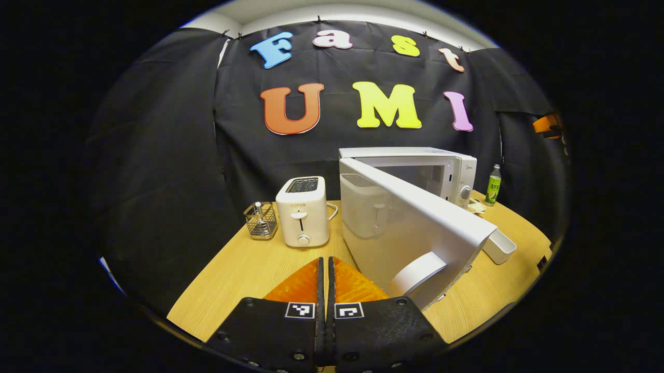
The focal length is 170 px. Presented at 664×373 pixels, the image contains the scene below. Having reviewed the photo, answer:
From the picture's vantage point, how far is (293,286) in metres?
0.090

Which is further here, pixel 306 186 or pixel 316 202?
pixel 306 186

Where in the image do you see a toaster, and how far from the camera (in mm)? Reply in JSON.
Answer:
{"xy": [302, 217], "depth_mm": 368}

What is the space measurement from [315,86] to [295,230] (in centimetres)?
72.6

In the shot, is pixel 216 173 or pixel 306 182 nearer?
pixel 306 182

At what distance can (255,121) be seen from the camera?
670 mm

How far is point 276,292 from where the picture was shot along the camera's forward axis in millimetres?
80

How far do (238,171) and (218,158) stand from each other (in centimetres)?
13.0

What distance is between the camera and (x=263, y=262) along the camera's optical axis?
34.9cm

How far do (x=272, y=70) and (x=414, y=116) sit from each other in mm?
791

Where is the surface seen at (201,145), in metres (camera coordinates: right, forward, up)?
(-0.580, 0.555, 0.221)

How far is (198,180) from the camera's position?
56.3 cm

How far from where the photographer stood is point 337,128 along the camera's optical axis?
72.6cm

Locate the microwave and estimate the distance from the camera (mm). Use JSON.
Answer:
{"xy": [446, 168], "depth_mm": 377}

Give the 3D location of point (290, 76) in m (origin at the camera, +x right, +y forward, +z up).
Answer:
(-0.198, 0.629, 0.630)

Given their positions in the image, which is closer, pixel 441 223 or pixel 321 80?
pixel 441 223

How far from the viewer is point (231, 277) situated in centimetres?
27.8

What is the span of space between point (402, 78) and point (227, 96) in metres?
0.935

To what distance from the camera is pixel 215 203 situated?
655 mm

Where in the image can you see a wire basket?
[261,219]
